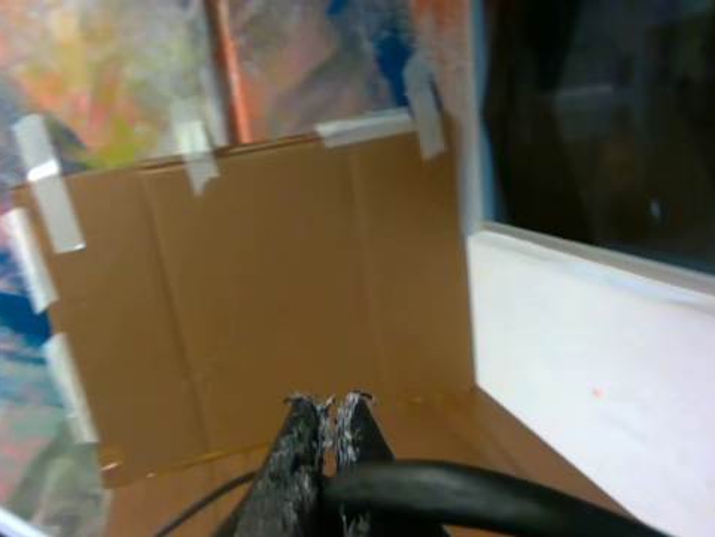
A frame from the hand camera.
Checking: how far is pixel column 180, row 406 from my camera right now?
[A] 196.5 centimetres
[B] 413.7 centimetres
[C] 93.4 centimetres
C
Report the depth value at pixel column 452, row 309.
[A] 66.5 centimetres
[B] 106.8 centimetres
B
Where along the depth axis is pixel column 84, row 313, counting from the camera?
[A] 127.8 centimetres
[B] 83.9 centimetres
B
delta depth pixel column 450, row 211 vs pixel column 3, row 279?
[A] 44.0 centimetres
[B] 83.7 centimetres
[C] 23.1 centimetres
C
